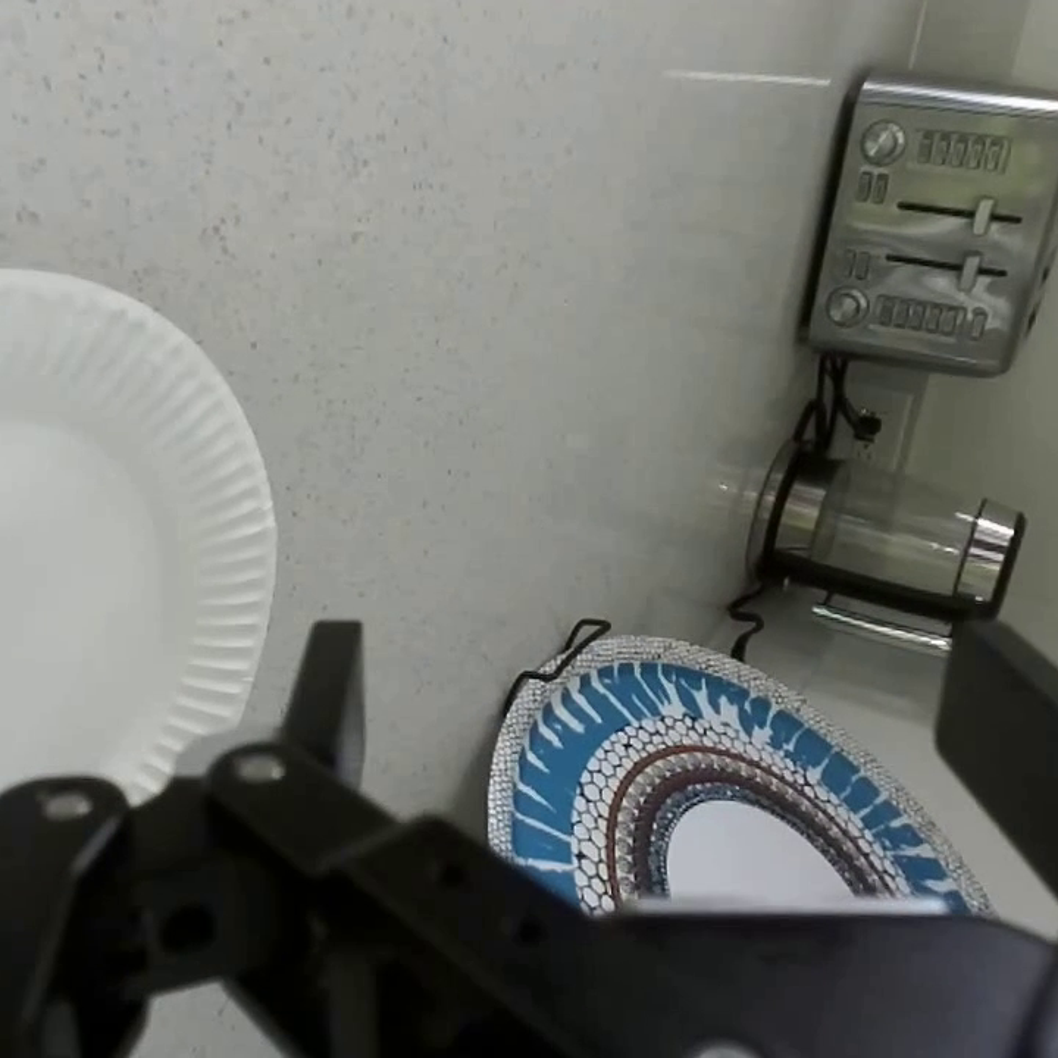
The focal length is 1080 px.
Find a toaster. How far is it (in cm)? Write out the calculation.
Position in the image: (951, 237)
Edges: (919, 367), (972, 80)
Apparent span = √((972 - 919)² + (367 - 80)²) = 292 px
Physical span ≈ 24.7 cm
Distance from the camera = focal length · physical span / apparent span = 1080 · 24.7 / 292 = 91.4 cm
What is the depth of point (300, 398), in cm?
40.3
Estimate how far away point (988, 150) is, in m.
0.923
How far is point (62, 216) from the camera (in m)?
0.289
